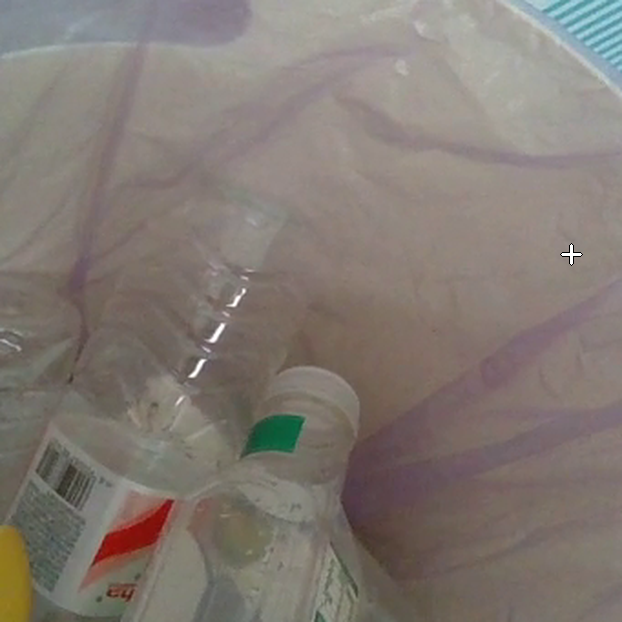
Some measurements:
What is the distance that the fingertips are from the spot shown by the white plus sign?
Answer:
16.7 centimetres
